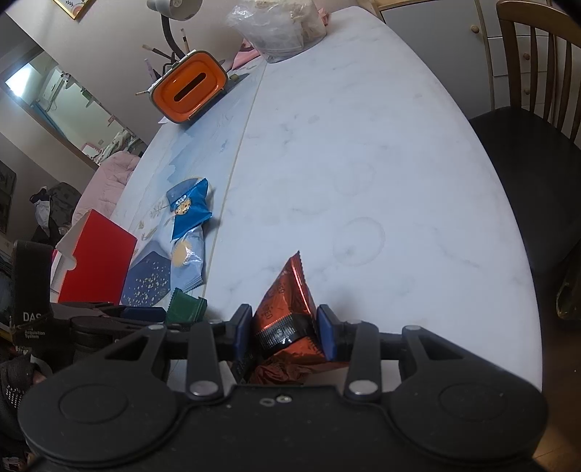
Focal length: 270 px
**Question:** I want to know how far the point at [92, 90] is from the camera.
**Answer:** 37.1 inches

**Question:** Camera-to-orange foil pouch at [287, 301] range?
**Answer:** 5.1 inches

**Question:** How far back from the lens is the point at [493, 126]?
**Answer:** 19.6 inches

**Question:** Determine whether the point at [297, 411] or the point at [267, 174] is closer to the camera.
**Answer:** The point at [297, 411]

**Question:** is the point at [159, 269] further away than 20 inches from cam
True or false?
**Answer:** False

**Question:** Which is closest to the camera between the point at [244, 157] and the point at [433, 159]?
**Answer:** The point at [433, 159]

